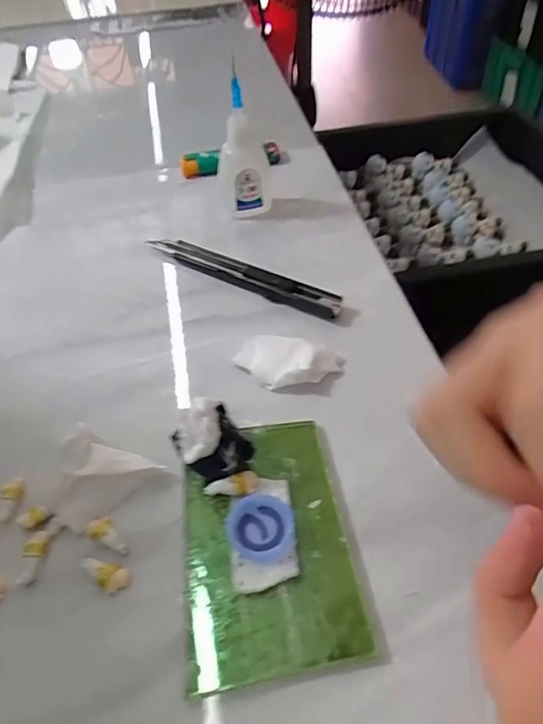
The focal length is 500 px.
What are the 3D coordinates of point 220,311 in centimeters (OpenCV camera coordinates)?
(-3.0, -3.0, 30.0)

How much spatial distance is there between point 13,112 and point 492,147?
57.0 cm

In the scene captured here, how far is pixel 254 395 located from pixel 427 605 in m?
0.122

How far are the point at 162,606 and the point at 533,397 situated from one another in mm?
155

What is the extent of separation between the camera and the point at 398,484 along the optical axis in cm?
22.0

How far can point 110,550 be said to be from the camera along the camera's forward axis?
8.16 inches

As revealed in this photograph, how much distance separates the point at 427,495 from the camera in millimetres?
213

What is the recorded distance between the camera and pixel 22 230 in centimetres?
36.6

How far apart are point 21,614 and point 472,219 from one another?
1.865 ft

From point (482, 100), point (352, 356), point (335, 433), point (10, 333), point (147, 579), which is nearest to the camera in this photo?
point (147, 579)

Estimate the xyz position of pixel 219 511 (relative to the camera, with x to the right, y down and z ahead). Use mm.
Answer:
(-22, 63, 213)

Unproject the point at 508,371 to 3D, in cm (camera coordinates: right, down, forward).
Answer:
(7.3, 0.3, 15.1)

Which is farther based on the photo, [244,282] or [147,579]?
[244,282]

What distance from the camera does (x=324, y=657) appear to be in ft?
0.583

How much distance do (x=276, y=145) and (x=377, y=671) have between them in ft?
1.198

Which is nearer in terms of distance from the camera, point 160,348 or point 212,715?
point 212,715

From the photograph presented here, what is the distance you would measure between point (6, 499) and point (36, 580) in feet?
0.133

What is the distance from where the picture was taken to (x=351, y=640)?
0.591 feet

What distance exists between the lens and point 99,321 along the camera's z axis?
0.303m

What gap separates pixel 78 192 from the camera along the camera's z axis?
0.389 m

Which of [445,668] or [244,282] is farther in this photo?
[244,282]

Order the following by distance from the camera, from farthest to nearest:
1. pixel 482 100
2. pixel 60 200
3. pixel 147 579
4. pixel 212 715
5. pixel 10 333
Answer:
pixel 482 100
pixel 60 200
pixel 10 333
pixel 147 579
pixel 212 715

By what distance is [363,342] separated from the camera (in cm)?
27.7
